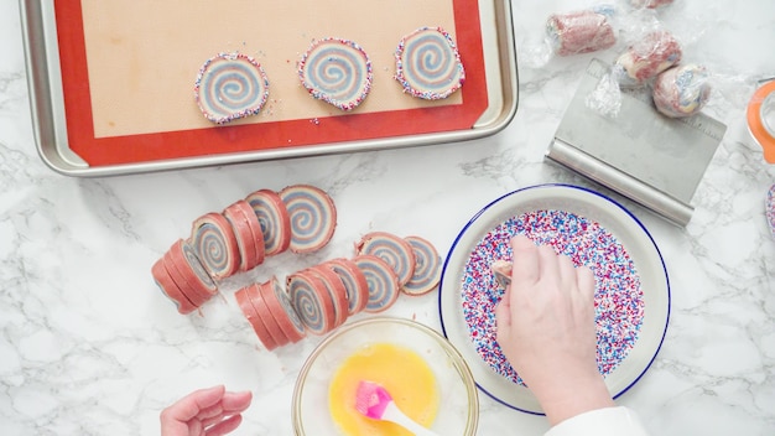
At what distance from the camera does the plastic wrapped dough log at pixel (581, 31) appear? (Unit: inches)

approx. 41.3 inches

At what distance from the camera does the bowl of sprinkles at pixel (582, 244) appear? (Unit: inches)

approx. 42.0 inches

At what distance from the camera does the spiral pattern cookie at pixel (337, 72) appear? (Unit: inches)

approx. 41.1 inches

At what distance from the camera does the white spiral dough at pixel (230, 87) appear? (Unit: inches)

approx. 41.0 inches

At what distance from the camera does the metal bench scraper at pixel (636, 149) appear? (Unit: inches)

approx. 42.3 inches

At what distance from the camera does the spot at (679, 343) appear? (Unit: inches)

approx. 43.2 inches

